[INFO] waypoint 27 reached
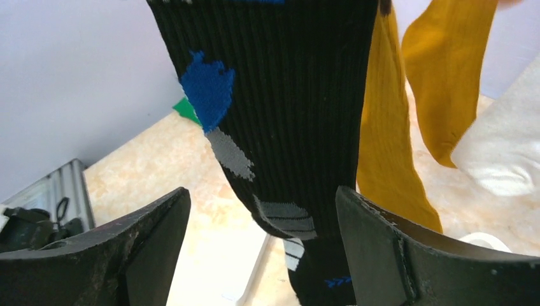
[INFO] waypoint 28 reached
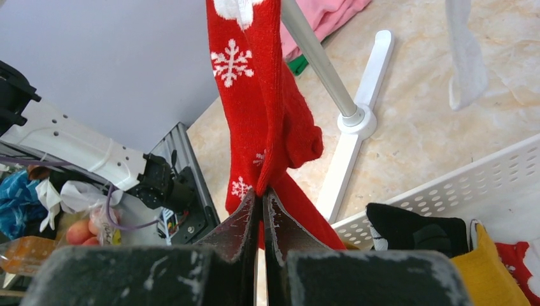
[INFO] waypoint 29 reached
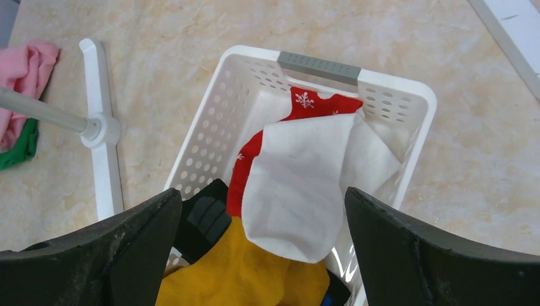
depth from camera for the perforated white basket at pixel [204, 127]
30 centimeters

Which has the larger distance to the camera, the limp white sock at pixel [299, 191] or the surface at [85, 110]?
The surface at [85, 110]

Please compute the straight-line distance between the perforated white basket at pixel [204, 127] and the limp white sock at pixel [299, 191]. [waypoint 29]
13 centimeters

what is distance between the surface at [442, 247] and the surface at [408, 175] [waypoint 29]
14 centimeters

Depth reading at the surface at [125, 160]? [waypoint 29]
42 centimeters

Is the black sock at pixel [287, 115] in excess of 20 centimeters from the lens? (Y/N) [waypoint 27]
N

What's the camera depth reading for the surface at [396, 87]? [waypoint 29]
22 centimeters

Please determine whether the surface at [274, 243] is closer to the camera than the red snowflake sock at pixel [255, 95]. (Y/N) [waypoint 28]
Y

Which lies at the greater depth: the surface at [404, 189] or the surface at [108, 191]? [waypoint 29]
The surface at [108, 191]

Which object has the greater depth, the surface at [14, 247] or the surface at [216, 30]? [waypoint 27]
The surface at [14, 247]

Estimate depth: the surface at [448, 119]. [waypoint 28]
37 centimeters

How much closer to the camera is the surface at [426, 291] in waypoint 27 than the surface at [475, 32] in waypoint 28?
35 centimeters

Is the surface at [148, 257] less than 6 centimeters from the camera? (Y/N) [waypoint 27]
N

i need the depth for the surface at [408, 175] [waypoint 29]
20 centimeters

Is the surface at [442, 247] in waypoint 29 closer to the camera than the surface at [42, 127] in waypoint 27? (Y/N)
Y

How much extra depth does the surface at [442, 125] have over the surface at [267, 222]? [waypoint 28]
28 centimeters

